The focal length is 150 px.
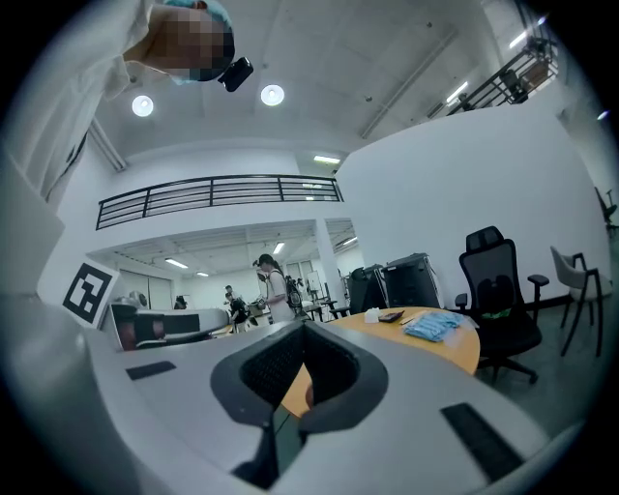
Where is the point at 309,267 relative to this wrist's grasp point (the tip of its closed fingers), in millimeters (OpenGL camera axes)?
(55, -782, -6063)

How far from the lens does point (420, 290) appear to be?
143.2 cm

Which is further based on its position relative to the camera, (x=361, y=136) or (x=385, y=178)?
(x=361, y=136)

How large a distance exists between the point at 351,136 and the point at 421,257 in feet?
17.395

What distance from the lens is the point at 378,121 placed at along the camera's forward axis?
400.8cm

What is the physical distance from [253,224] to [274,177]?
4.315 ft

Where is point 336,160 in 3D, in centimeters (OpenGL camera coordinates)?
(108.2, 349.3, -523.5)

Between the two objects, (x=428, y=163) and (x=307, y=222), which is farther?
(x=307, y=222)

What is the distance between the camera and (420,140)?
1560mm

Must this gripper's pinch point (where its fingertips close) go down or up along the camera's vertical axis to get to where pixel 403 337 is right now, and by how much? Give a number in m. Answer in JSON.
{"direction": "down", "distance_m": 0.358}

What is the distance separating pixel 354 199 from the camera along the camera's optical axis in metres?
3.107

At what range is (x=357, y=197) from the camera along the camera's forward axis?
3.020 meters

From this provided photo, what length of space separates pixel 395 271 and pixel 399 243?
820mm

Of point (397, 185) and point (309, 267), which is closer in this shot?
point (397, 185)

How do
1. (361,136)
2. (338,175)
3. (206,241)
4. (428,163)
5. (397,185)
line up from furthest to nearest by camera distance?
(361,136) > (338,175) > (206,241) > (397,185) > (428,163)

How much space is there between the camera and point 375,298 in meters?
2.182

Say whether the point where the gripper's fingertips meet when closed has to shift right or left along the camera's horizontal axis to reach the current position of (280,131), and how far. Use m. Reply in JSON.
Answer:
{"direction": "left", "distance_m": 0.784}

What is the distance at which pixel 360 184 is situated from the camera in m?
2.867

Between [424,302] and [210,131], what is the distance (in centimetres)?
534.0

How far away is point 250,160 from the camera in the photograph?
3.175 m

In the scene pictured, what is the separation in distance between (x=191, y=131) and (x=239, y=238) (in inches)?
118.63

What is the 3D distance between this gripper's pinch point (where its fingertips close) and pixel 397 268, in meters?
1.880

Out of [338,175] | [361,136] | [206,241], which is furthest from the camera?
[361,136]

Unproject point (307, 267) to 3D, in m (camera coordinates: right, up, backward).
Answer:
(-0.075, -0.830, -6.134)

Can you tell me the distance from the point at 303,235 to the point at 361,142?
4.365 m

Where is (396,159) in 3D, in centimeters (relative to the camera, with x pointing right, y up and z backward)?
(146.2, 149.2, -201.2)

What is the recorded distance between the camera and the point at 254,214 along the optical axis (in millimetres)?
2581
